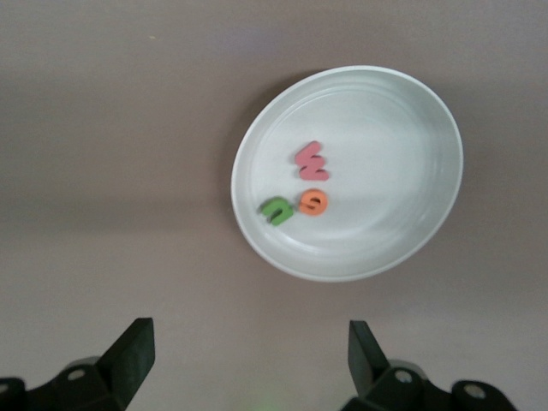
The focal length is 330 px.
Query: If I drew a straight line from the beige plate seen at (419, 232) to the spot at pixel (181, 121), how long would it be, in centimetres? Roughly is fine. Leave out the unit. It may not be in the frame, in which case answer "N/A".
Result: 24
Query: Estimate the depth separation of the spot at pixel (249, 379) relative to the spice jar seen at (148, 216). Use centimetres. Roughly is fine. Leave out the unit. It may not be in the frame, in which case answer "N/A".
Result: N/A
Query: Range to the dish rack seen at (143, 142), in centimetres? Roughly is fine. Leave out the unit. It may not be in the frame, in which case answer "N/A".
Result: N/A
